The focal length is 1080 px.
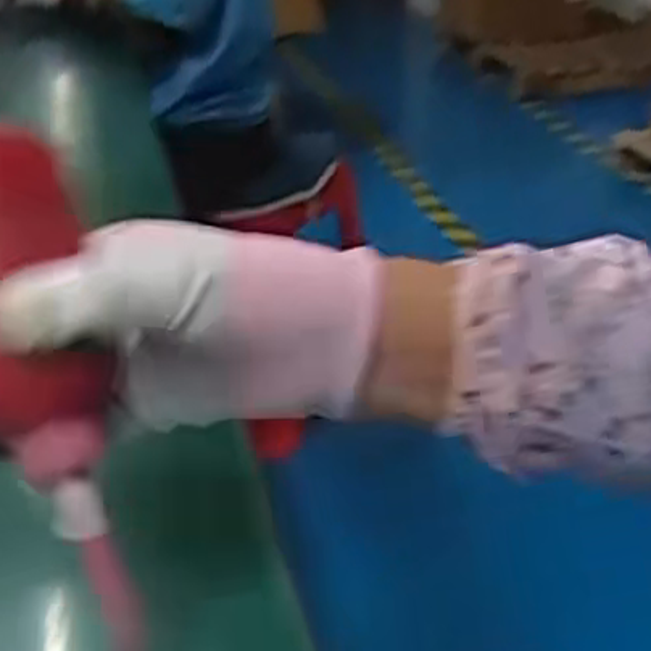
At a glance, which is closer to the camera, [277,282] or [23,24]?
[277,282]

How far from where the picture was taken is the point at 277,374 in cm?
37.6

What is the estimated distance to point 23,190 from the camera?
1.145ft

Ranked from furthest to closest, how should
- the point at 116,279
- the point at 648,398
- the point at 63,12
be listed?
the point at 63,12 > the point at 648,398 > the point at 116,279

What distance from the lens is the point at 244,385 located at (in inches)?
15.03

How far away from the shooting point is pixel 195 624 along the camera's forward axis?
513mm

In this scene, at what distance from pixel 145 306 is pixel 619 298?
165 millimetres

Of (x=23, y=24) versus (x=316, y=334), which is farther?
(x=23, y=24)

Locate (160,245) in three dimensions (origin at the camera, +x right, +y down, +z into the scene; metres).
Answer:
(-0.056, -0.027, 0.367)

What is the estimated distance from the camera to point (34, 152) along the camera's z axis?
0.35m

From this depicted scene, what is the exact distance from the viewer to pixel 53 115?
195.7 centimetres

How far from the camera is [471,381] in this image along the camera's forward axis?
0.38 meters

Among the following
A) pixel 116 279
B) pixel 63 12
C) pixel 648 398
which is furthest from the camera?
pixel 63 12

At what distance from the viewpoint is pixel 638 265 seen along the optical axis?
1.289ft

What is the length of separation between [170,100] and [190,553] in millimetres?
1414

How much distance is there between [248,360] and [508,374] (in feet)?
0.30

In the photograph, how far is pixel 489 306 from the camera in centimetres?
37.8

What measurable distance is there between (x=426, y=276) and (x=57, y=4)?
153.1 cm

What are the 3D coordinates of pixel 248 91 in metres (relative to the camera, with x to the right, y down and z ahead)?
(-0.135, -0.412, 1.898)

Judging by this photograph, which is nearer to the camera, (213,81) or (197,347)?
(197,347)

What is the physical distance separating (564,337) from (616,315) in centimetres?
2.0

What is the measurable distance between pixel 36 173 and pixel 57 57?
1.55 m

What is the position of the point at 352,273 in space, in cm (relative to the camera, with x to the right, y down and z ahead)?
(0.9, -1.9, 38.4)
